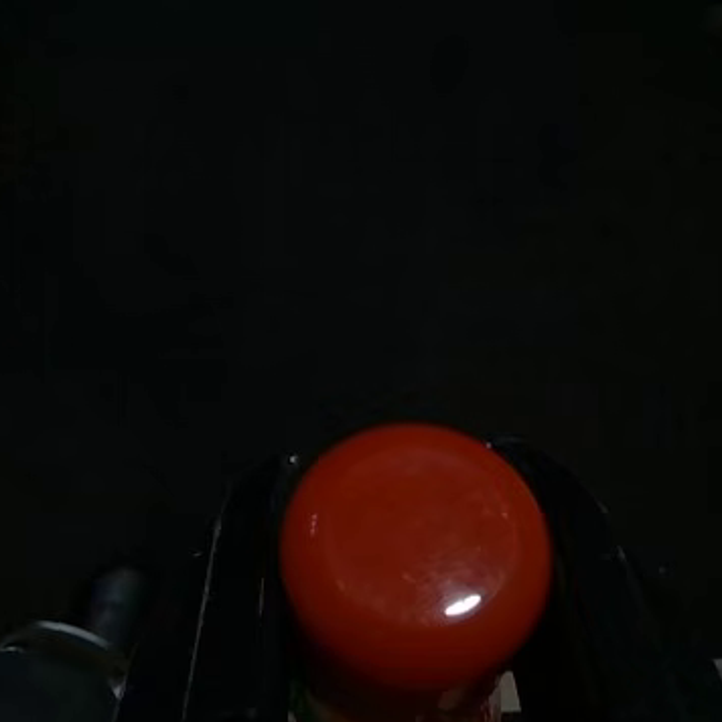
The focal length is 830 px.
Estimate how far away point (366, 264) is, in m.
0.661
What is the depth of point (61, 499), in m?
0.627
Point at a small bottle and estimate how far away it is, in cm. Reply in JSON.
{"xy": [414, 552], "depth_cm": 7.1}
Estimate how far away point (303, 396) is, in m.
0.644
